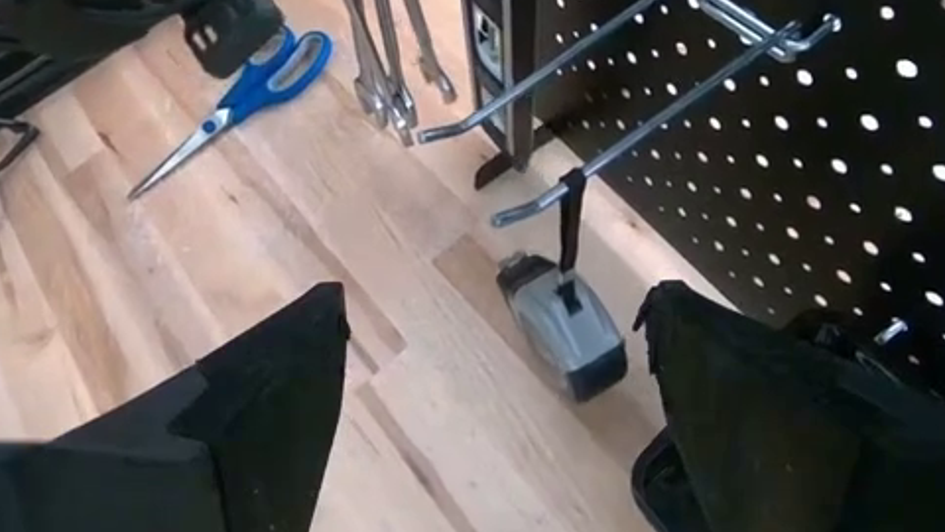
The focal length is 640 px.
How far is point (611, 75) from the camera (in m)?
0.33
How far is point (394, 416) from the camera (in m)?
0.37
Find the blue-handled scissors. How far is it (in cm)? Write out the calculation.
Pixel: (227, 99)
Edge pixels: (170, 174), (323, 32)
Apparent size = √((323 - 170)² + (174 - 32)²) = 209 px
Real size ≈ 16.9 cm
Distance from the camera = focal length × real size / apparent size = 640 × 16.9 / 209 = 51.8 cm
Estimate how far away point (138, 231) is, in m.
0.47
